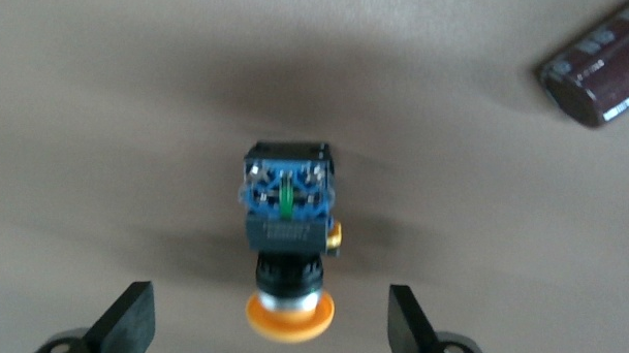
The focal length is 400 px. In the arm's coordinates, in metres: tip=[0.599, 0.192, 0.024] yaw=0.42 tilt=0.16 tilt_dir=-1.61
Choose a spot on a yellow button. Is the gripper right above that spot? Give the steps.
Yellow button: pixel (289, 241)
Where the gripper would land: (275, 290)
Error right in the image ≈ 0.006 m
Error up in the image ≈ 0.023 m
Image right, in the arm's axes = (cos(yaw), sin(yaw)) = (cos(0.42), sin(0.42)) = (0.913, 0.408)
Image up, in the arm's axes = (-sin(yaw), cos(yaw)) = (-0.408, 0.913)
Move = error right × image right + error up × image up = 0.006 × (0.913, 0.408) + 0.023 × (-0.408, 0.913) = (-0.004, 0.023) m
New position = tip + move = (0.599, 0.192) + (-0.004, 0.023) = (0.595, 0.215) m
Distance to move = √((-0.004)² + 0.023²) = 0.023 m
Lined up (within 0.02 m)? 0.023 ≥ 0.02, so no
